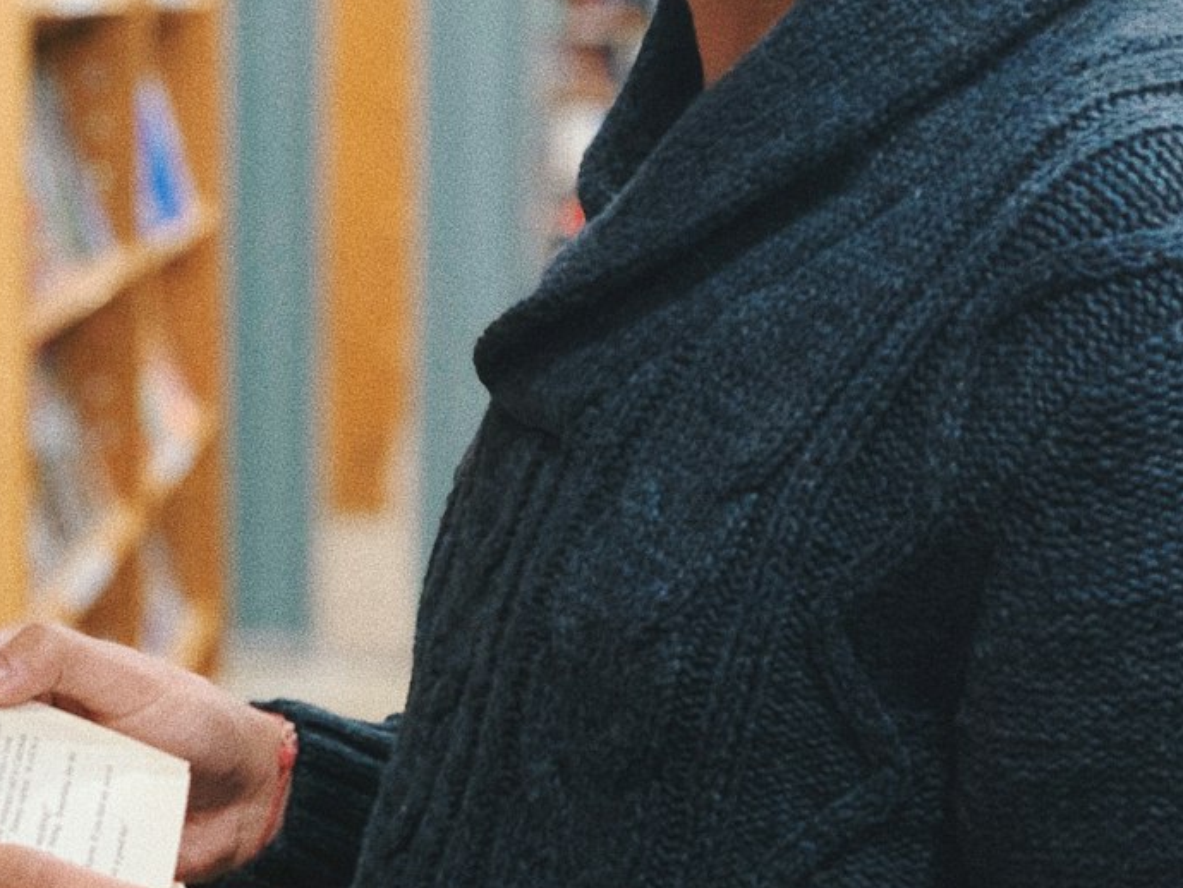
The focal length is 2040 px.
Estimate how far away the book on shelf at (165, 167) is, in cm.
366.4
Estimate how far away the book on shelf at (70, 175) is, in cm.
283.4
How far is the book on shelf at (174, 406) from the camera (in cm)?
366.6
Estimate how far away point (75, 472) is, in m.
2.77
